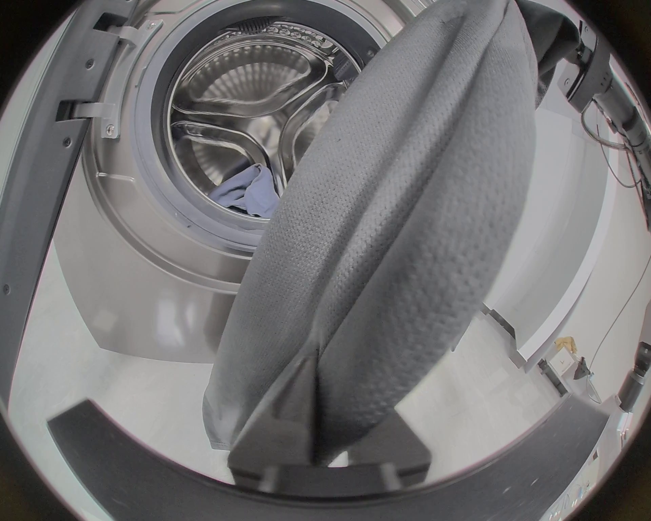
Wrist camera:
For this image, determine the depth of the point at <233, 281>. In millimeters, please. 231
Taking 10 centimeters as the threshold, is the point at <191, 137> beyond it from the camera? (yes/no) yes
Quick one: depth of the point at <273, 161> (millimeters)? 398
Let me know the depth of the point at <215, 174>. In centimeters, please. 37.5
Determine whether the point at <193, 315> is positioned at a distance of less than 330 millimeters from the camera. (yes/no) yes
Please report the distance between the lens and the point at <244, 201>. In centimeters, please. 28.7
